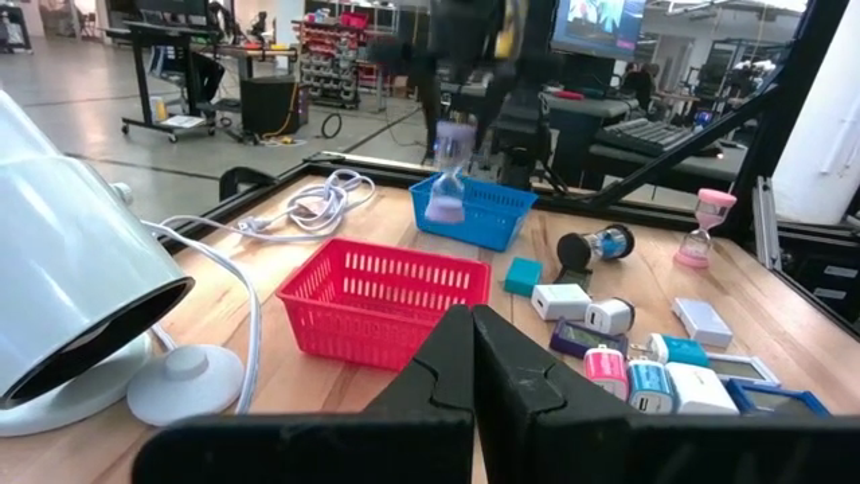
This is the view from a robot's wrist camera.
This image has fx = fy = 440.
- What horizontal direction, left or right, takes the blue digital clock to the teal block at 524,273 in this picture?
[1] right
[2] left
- 2
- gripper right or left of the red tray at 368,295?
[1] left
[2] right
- 2
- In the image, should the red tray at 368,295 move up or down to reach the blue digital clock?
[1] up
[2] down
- 2
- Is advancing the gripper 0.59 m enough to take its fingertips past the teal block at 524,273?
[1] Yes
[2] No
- 1
